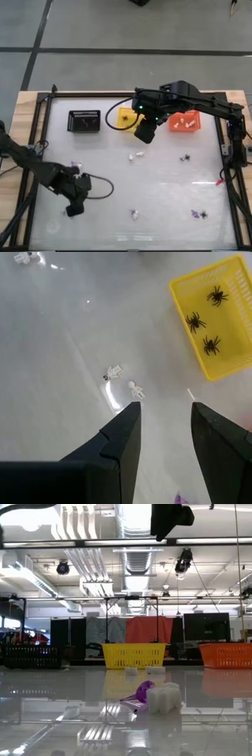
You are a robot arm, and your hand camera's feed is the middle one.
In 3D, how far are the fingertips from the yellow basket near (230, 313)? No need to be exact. From the fingertips, the distance to the yellow basket near (230, 313) comes to 12 inches.
